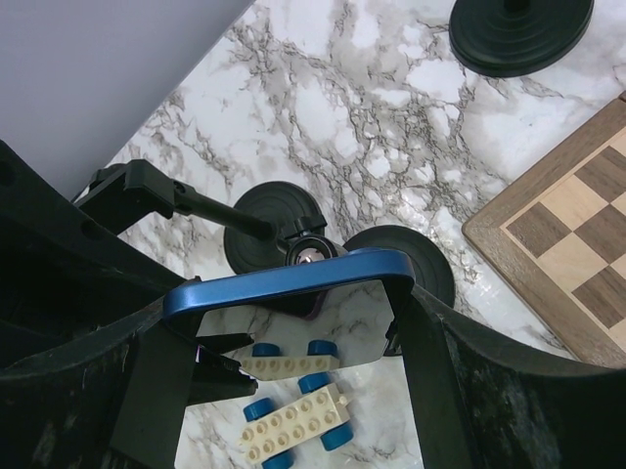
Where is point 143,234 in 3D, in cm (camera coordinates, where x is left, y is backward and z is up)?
(21.8, -48.4, 0.2)

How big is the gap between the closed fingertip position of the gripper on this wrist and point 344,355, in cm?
4.5

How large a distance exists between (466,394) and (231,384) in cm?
10.6

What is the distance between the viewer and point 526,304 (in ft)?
0.92

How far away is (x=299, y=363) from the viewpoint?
6.60 inches

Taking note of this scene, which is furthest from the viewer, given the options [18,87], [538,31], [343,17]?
[18,87]

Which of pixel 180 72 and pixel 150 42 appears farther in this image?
pixel 180 72

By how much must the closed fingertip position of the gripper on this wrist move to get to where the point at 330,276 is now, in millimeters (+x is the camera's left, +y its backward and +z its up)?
(-10, 49, 9)

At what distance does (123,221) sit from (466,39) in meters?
0.32

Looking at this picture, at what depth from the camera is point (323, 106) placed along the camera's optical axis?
40.8 cm

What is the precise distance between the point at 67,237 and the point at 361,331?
0.11 meters

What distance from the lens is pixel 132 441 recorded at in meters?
0.09

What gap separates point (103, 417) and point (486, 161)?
32.9 cm

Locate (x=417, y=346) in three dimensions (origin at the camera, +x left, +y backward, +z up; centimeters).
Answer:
(-3.0, -11.4, -3.3)

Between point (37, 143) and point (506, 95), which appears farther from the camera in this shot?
point (37, 143)

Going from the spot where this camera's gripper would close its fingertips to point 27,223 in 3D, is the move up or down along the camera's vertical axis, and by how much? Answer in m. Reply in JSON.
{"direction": "up", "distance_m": 0.024}

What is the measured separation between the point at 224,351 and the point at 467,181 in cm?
26.3

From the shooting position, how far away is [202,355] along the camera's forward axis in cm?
14.7

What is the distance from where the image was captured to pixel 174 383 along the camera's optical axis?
4.56 inches

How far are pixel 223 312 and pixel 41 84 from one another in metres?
0.50

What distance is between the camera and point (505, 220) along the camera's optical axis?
28.9cm

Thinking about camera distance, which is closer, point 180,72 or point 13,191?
point 13,191

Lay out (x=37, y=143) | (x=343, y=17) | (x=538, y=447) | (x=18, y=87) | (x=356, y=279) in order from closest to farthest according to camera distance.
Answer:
(x=538, y=447)
(x=356, y=279)
(x=343, y=17)
(x=18, y=87)
(x=37, y=143)

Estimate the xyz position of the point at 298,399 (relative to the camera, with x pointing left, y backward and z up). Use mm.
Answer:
(14, -326, -138)

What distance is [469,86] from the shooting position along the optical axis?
1.134 feet

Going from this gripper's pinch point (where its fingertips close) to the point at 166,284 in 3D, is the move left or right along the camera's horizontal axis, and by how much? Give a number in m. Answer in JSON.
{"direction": "left", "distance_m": 0.053}

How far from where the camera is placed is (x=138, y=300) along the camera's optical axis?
15.0 centimetres
